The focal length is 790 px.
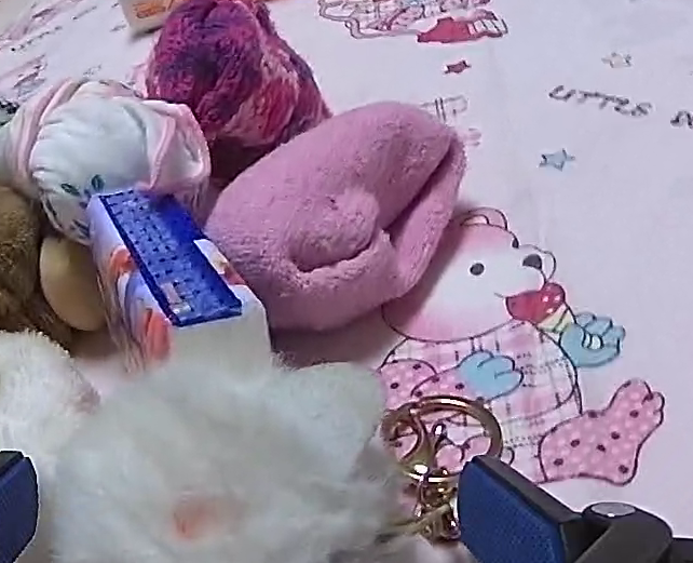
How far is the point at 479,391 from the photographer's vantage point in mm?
154

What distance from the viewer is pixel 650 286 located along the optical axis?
0.162 meters

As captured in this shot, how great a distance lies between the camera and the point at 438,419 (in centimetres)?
15.2

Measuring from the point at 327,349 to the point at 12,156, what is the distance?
3.58 inches

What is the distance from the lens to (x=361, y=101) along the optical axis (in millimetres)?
268

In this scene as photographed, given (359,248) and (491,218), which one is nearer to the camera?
(359,248)

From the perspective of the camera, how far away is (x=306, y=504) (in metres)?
0.104

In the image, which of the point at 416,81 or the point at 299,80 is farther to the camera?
the point at 416,81

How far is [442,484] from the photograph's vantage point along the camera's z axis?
0.140 metres

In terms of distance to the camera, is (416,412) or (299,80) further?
(299,80)

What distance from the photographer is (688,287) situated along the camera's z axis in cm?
15.8

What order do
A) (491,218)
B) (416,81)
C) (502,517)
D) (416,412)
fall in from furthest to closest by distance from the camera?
(416,81) > (491,218) > (416,412) > (502,517)

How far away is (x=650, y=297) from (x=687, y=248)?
0.058 feet

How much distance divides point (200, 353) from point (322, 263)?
0.041 meters

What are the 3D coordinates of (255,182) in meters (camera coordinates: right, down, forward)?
(-0.020, -0.021, 0.172)

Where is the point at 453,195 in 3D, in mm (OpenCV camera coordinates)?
(25, -20, 187)

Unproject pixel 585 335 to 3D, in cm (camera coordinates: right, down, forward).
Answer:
(4.8, 1.1, 15.7)

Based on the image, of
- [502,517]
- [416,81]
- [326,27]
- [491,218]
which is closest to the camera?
[502,517]

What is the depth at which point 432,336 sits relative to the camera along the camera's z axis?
0.170m

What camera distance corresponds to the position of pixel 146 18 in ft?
1.305

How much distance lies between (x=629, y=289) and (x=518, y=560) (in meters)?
0.080

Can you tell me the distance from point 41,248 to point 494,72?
155 mm

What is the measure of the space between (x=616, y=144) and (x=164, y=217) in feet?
0.397
